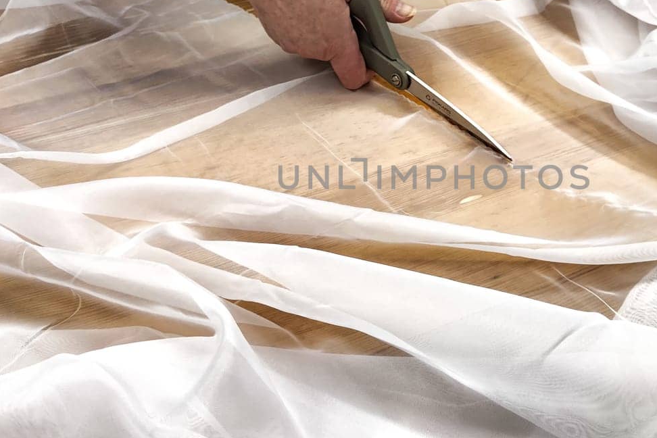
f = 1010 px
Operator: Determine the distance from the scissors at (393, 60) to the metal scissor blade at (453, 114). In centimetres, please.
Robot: 6.7
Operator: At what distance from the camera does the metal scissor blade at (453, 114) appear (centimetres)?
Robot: 69.3
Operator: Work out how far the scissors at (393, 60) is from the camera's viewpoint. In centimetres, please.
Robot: 72.4
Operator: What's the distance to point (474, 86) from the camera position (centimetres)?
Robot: 75.1
